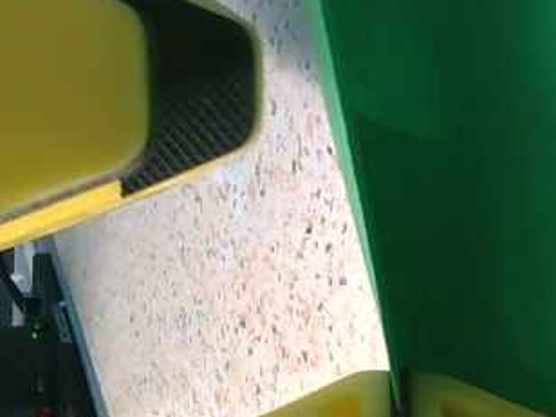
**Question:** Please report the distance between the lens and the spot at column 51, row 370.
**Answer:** about 17.6 in

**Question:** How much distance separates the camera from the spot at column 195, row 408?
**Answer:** about 9.3 in

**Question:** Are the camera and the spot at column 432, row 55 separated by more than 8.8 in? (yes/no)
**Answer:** no

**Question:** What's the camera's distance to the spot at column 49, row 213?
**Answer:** about 4.1 in

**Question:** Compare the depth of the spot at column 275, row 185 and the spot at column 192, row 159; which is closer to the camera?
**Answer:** the spot at column 192, row 159

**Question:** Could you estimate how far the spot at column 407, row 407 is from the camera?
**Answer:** about 3.1 in

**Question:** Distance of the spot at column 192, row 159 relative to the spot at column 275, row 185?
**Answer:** about 3.0 in

